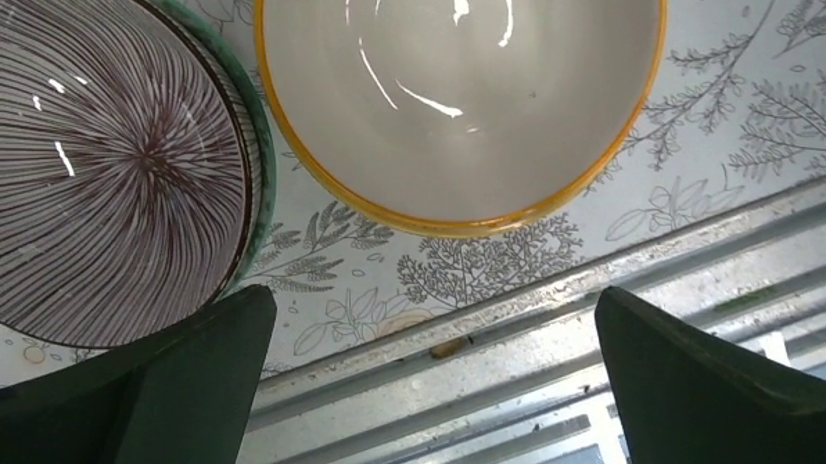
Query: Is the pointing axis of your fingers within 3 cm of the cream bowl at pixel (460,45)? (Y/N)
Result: Y
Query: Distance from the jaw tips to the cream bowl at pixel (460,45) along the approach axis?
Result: 116 mm or so.
